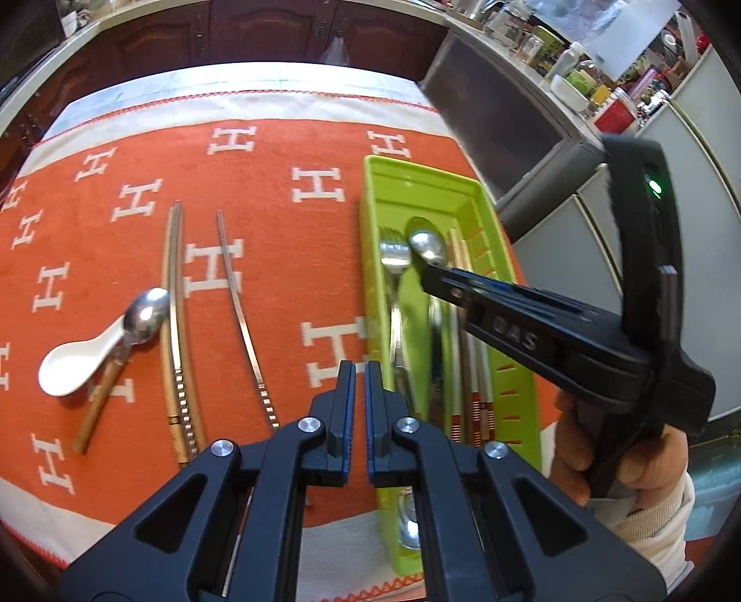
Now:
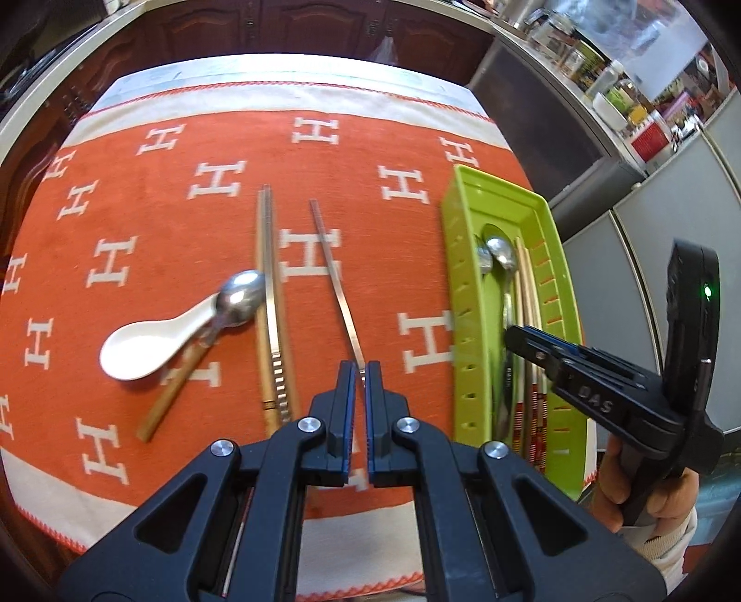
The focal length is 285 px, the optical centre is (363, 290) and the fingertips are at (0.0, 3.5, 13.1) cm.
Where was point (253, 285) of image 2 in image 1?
[159, 302]
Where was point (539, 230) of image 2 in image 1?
[476, 218]
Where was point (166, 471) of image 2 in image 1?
[101, 481]
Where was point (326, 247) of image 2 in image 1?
[227, 259]
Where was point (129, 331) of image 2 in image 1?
[62, 352]
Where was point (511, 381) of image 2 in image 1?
[441, 391]
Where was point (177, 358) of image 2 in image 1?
[100, 376]
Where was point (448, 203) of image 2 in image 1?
[363, 198]
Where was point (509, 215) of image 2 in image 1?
[443, 205]
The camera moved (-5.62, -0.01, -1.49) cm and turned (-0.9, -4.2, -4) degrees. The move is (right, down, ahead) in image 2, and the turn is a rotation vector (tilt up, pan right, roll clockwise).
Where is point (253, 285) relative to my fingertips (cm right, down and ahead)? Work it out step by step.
Match in image 1: (159, 302)
Lens distortion: too large to triangulate
Depth by eye ≈ 18.3 cm
Right of the camera ≈ -7.5 cm
Down from the camera ≈ -0.4 cm
From the fingertips = (right, down, depth) - fingertips = (-7.5, -0.4, 18.3) - (0.0, 3.5, 13.1) = (-7.5, -3.9, 5.2) cm
Between the fingers? no
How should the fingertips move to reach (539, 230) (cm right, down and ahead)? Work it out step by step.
Match in image 1: (476, 218)
Lens distortion: too large to triangulate
Depth by eye ≈ 25.5 cm
Right of the camera ≈ 18.7 cm
Down from the camera ≈ -6.3 cm
From the fingertips = (right, down, depth) - fingertips = (18.7, -6.3, 25.5) - (0.0, 3.5, 13.1) = (18.7, -9.8, 12.4) cm
Between the fingers? no
